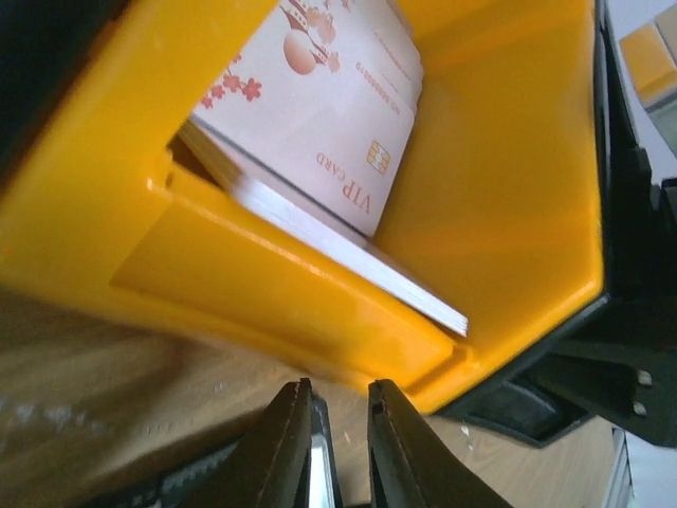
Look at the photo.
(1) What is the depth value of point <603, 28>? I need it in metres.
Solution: 0.147
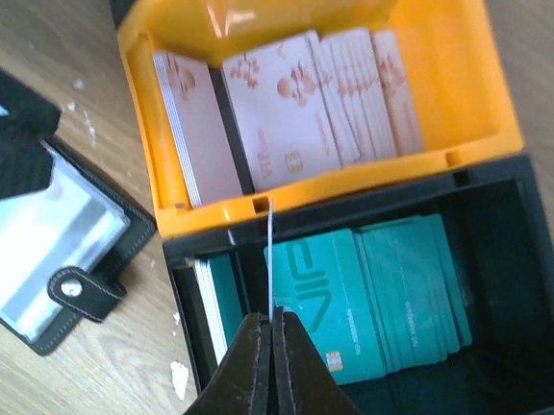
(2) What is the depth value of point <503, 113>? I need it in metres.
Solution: 0.171
